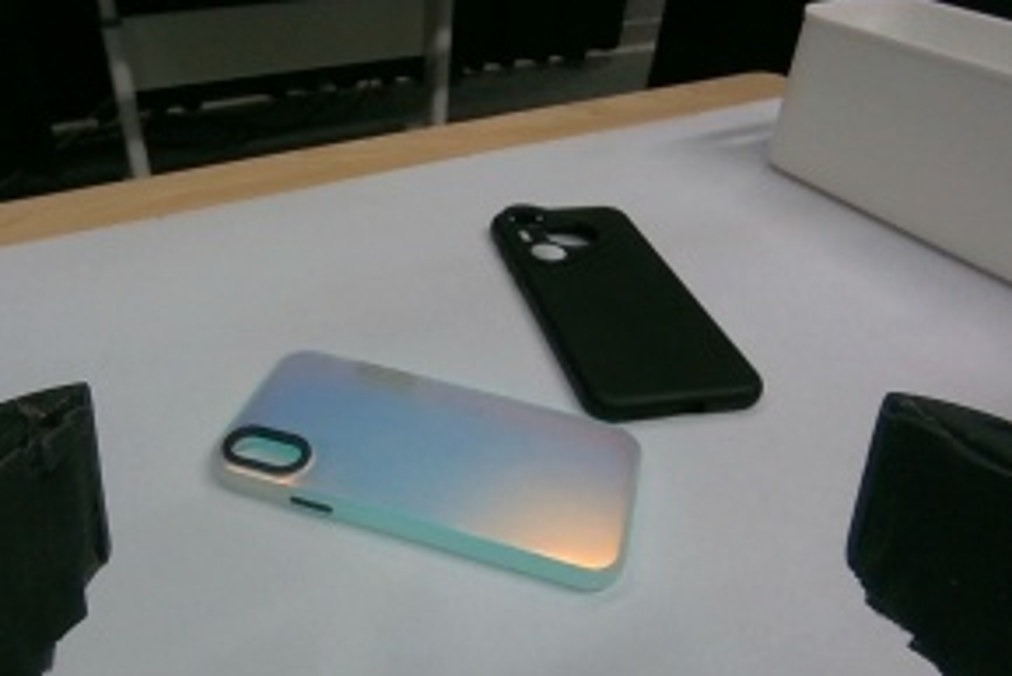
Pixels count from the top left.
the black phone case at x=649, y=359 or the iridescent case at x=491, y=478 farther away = The black phone case.
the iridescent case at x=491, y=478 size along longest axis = 14.3 cm.
